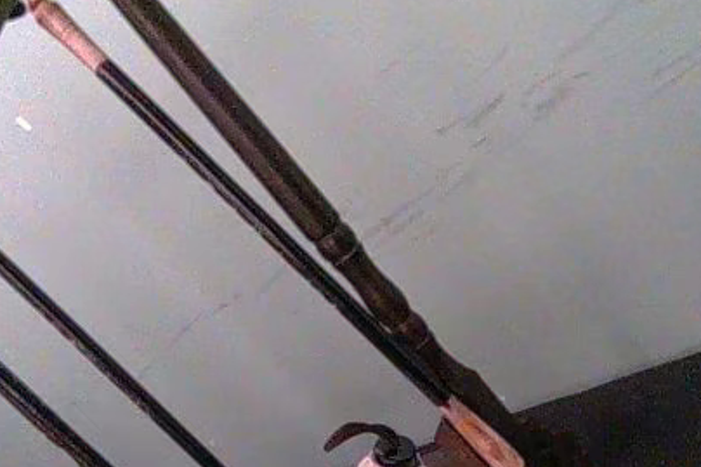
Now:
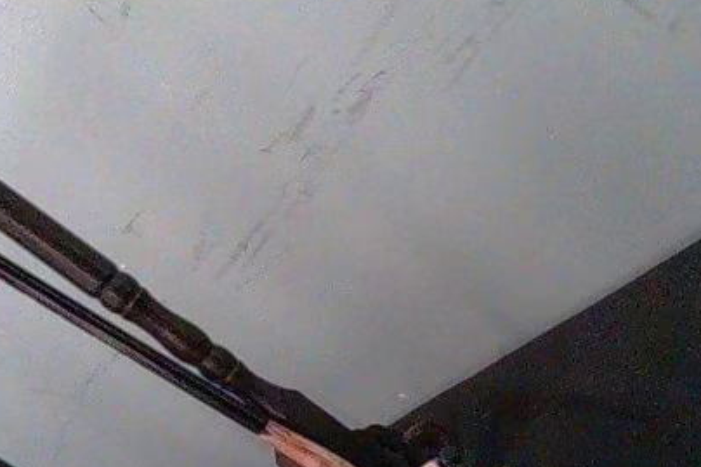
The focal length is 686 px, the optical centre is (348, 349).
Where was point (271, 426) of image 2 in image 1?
[452, 400]
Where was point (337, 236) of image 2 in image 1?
[485, 229]
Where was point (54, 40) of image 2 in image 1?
out of view
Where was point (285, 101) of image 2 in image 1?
[474, 86]
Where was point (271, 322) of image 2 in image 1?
hidden
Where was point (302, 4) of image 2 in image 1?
out of view
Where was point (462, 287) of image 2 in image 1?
[598, 302]
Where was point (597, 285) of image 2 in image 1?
out of view
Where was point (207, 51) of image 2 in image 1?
[410, 22]
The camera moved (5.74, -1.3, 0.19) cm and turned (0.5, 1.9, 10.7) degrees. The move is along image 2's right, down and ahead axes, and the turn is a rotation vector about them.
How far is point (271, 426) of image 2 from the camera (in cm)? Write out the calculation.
Match in image 1: (452, 400)
Lens distortion: small
Corrected for the turn = (452, 400) rotated by (-0.5, -1.9, -10.7) degrees = (437, 388)
Shift in x = 437 - 271 = 166 px
Pixels from centre = 437 - 348 = 89 px
Depth = (focal length * move right - pixels from centre * move ahead) / shift = (686 * 5.74 - 89 * 0.19) / 166 = (3937.64 - 16.91) / 166 = 3920.73 / 166 = 23.6 cm
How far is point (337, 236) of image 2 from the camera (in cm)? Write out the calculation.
Match in image 1: (485, 229)
Lens distortion: small
Corrected for the turn = (485, 229) rotated by (-0.5, -1.9, -10.7) degrees = (438, 215)
Shift in x = 438 - 337 = 101 px
Pixels from centre = 438 - 348 = 90 px
Depth = (focal length * move right - pixels from centre * move ahead) / shift = (686 * 5.74 - 90 * 0.19) / 101 = (3937.64 - 17.1) / 101 = 3920.54 / 101 = 38.8 cm
